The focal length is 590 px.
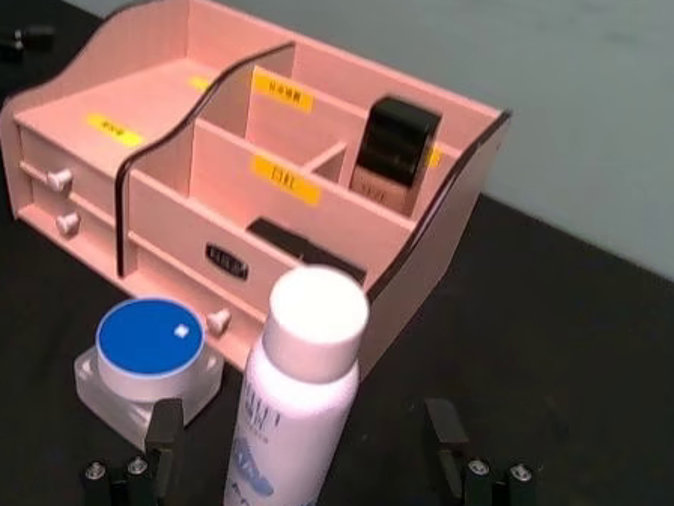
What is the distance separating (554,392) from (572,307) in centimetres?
9.4

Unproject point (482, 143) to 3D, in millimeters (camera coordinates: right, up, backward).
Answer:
(83, 63, -347)

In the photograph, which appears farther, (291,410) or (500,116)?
(500,116)

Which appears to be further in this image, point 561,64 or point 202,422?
point 561,64

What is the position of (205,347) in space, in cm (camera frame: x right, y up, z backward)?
(-7.1, -5.1, -31.7)

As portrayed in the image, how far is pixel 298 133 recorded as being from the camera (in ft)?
1.34

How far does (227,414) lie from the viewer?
33.1 centimetres

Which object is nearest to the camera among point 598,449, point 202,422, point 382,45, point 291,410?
point 291,410

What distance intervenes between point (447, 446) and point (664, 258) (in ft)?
1.55

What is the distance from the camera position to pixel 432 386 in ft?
1.25

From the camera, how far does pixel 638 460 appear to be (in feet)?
1.22

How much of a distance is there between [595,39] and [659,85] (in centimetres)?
6.0

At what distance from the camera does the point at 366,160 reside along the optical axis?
356 millimetres

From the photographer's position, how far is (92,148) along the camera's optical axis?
1.190 feet

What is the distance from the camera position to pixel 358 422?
1.144ft

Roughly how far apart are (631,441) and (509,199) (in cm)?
26.8

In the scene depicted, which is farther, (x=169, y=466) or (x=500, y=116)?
(x=500, y=116)

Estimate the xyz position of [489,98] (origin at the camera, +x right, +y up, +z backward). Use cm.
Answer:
(13.9, 14.2, -55.5)

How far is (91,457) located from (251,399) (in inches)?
5.04

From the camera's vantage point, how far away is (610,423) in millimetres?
387

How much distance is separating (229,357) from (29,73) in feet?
1.44

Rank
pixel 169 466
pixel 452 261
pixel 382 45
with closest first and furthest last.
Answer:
pixel 169 466, pixel 452 261, pixel 382 45

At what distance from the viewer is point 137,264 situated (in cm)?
38.8
